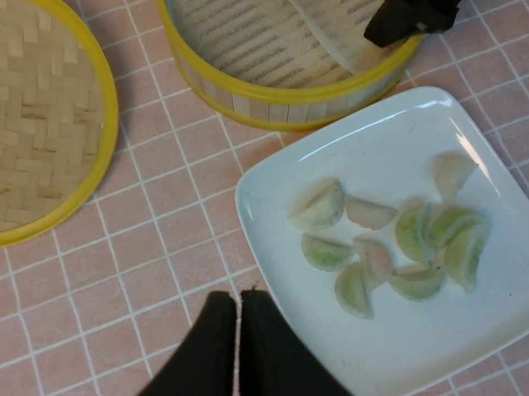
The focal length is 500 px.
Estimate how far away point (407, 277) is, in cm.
43.6
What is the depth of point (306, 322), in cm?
43.6
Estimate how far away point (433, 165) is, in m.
0.47
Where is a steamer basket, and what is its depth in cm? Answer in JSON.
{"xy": [275, 109], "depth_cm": 44.9}
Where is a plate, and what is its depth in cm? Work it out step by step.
Position in the image: (388, 355)
Opposite edges: (332, 124), (470, 365)
Size in the image = √((470 - 332)² + (365 - 124)²) = 278 px
Real size ≈ 23.9 cm
Depth = focal length × real size / size in the image = 500 × 23.9 / 278 = 43.0 cm
